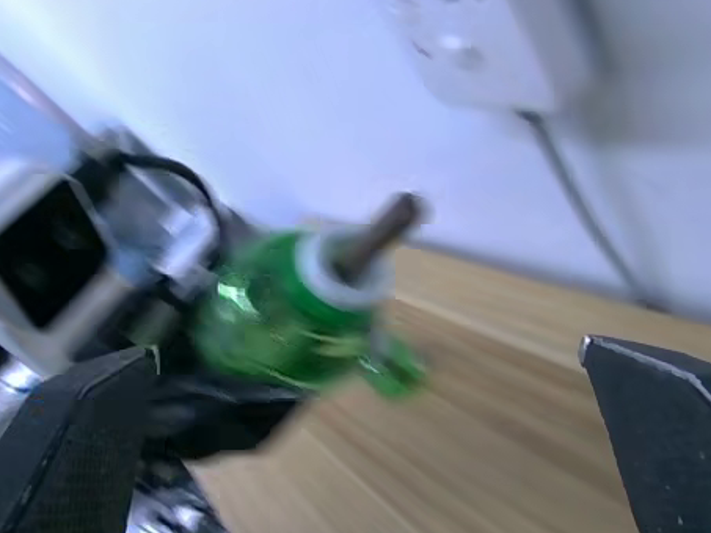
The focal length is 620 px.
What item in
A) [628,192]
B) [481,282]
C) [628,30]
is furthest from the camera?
[481,282]

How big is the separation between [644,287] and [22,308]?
1.120 ft

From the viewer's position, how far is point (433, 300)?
0.504m

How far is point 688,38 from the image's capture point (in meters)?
0.232

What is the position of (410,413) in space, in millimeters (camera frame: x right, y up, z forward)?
(39, -105, 438)

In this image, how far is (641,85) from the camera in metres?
0.262

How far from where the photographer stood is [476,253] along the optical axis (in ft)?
1.696

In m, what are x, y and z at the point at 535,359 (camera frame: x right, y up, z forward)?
(0.117, -0.061, 0.402)

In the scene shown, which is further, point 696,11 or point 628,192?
point 628,192

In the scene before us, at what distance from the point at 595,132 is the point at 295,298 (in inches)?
8.25

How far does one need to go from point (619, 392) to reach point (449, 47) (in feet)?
0.701

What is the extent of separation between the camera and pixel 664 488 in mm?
82

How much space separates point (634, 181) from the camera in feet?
1.021

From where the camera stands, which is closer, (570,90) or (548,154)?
(570,90)

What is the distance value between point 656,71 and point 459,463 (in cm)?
24.8

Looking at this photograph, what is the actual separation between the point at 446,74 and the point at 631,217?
130 mm

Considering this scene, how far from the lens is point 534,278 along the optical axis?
47.7 centimetres

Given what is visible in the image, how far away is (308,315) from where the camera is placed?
0.499 feet

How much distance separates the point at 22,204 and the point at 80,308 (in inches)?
1.53

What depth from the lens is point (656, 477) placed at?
84 mm

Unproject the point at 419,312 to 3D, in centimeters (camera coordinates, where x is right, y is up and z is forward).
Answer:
(5.2, -3.9, 50.6)

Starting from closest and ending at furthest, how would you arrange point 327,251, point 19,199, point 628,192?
point 327,251 → point 19,199 → point 628,192

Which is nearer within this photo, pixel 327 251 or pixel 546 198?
pixel 327 251
